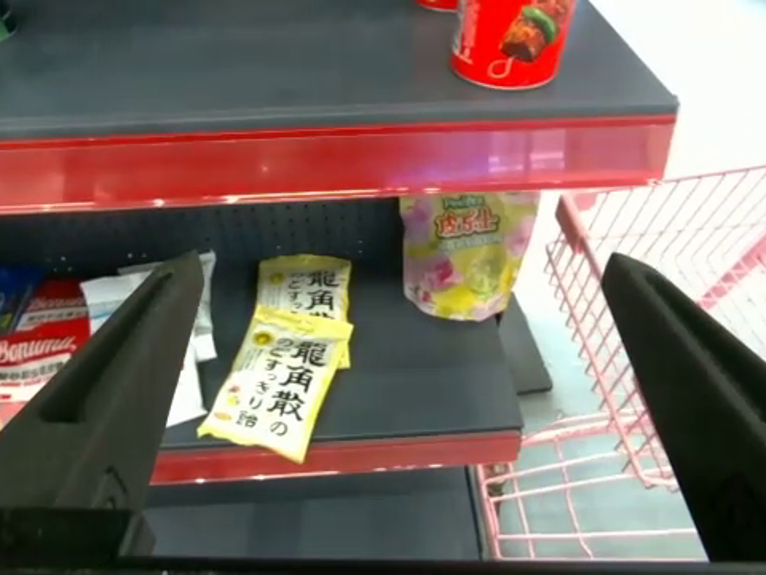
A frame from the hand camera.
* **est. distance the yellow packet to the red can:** 45.4 centimeters.
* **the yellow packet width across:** 12.0 centimeters.
